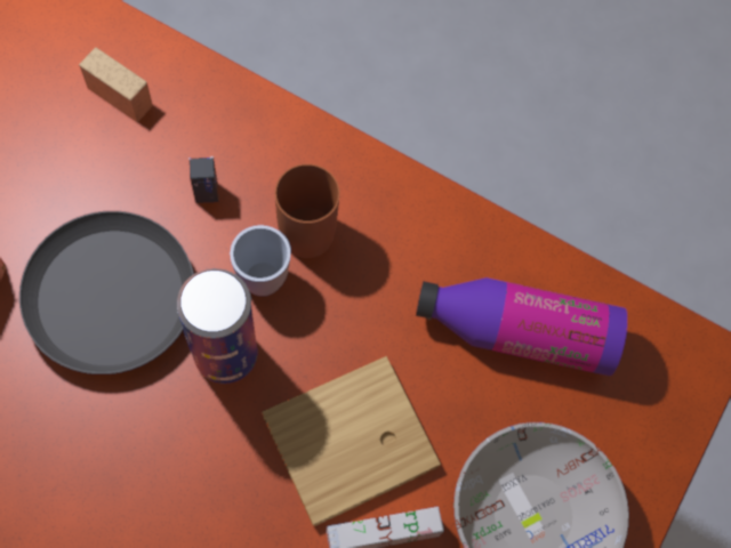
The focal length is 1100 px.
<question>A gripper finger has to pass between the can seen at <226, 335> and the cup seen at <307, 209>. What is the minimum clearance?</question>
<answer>76 millimeters.</answer>
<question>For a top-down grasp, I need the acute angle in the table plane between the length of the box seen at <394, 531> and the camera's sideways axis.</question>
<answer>10 degrees.</answer>
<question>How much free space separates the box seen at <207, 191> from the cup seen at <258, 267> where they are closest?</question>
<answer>59 millimeters.</answer>
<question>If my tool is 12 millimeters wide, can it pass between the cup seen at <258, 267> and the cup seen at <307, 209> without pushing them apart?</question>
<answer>No.</answer>
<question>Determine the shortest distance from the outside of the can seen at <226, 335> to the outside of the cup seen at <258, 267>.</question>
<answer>22 millimeters.</answer>
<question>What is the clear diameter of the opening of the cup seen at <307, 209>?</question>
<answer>50 millimeters.</answer>
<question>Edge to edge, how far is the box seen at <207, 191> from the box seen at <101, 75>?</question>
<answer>80 millimeters.</answer>
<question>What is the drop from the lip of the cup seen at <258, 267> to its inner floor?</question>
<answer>58 millimeters.</answer>
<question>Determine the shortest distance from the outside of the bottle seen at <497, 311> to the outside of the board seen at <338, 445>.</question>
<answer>41 millimeters.</answer>
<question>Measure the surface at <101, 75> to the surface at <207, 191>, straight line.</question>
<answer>139 millimeters.</answer>
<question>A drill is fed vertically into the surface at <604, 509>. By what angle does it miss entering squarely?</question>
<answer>38 degrees.</answer>
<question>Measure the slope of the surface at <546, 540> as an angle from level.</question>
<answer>0 degrees.</answer>
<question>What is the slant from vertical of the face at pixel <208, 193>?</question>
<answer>0 degrees.</answer>
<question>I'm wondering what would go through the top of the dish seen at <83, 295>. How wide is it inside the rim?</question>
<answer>140 millimeters.</answer>
